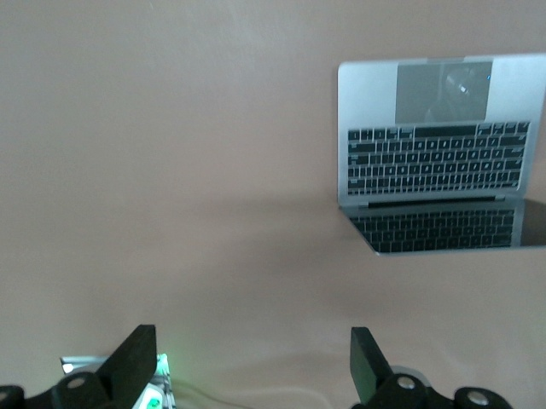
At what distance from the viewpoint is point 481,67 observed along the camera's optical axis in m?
0.47

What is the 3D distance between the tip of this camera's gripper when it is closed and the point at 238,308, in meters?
0.43

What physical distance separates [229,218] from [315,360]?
318mm

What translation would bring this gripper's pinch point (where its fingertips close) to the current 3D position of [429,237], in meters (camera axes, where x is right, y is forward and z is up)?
(0.182, 0.203, 0.030)

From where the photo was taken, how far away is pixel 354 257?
555 millimetres

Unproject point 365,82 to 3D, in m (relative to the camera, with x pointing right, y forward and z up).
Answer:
(0.128, 0.468, 0.180)

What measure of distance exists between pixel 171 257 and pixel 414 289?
1.377ft

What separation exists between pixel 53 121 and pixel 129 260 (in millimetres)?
239

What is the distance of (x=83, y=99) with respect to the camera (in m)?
0.47

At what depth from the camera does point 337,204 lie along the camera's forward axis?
1.727 ft

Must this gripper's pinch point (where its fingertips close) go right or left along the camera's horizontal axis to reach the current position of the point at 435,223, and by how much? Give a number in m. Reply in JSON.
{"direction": "right", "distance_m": 0.215}

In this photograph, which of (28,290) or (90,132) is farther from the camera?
(28,290)

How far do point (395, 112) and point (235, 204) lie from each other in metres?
0.28

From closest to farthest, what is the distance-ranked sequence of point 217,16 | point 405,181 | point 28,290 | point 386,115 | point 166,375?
1. point 217,16
2. point 386,115
3. point 405,181
4. point 28,290
5. point 166,375

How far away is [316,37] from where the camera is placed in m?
0.46

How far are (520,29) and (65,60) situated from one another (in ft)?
2.08

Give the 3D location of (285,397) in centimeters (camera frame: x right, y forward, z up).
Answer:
(1.9, 63.8, -36.8)

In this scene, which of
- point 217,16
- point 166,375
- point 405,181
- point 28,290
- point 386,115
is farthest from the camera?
point 166,375

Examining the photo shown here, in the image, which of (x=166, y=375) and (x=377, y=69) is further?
(x=166, y=375)

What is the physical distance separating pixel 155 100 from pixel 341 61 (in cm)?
27.1

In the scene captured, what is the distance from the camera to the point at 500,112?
48.6cm

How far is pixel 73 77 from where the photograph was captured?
0.46 meters

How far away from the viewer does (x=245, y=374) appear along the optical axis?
62.0 cm

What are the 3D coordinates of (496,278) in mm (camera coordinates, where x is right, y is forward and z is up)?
(386, 573, -122)

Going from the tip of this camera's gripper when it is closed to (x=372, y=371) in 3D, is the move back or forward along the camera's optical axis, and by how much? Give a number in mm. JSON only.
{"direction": "back", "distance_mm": 50}

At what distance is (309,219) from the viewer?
53.3cm

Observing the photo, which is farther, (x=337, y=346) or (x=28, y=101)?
(x=337, y=346)
